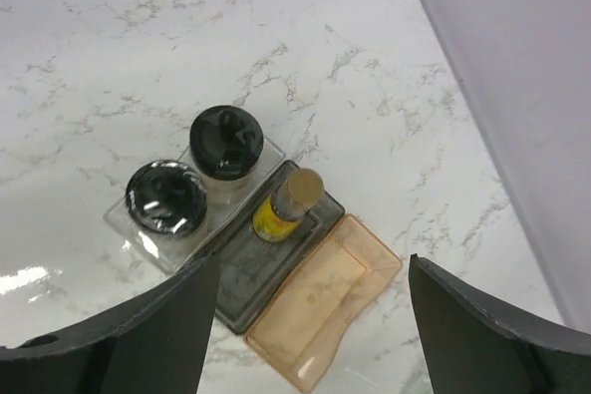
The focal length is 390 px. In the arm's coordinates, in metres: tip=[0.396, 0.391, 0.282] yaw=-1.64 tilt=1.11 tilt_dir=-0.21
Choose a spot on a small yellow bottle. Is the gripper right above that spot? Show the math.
Small yellow bottle: at (282, 210)
Going straight down, the gripper lands at: (243, 291)
Error right in the picture ≈ 0.019 m
Error up in the picture ≈ 0.060 m
Picture right, in the arm's axes = (cos(yaw), sin(yaw)) = (cos(-1.64), sin(-1.64)) = (-0.069, -0.998)
Picture up, in the arm's axes = (-sin(yaw), cos(yaw)) = (0.998, -0.069)
Move = error right × picture right + error up × picture up = 0.019 × (-0.069, -0.998) + 0.060 × (0.998, -0.069) = (0.059, -0.023) m
New position = tip + move = (0.396, 0.391) + (0.059, -0.023) = (0.455, 0.368) m
Distance to move = √(0.059² + (-0.023)²) = 0.063 m
Lined up (within 0.02 m)? 0.063 ≥ 0.02, so no
